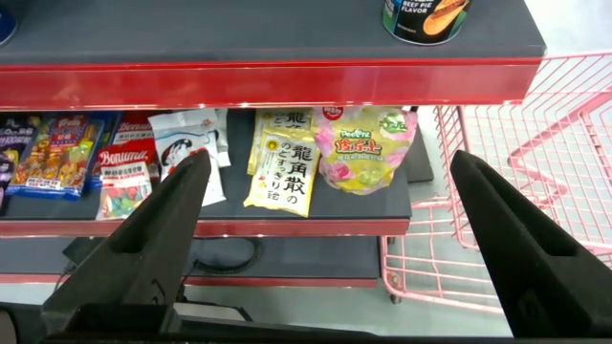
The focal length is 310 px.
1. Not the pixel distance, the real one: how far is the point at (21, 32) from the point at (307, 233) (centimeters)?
It's about 52.6 centimeters.
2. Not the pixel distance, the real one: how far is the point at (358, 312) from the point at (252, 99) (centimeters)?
It's about 93.8 centimeters.
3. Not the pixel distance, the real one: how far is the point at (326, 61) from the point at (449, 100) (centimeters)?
It's about 11.6 centimeters.
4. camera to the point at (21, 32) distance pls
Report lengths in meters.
Its depth is about 0.276 meters.
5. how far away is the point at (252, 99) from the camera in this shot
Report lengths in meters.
Around 0.269 meters.
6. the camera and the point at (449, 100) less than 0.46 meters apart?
yes
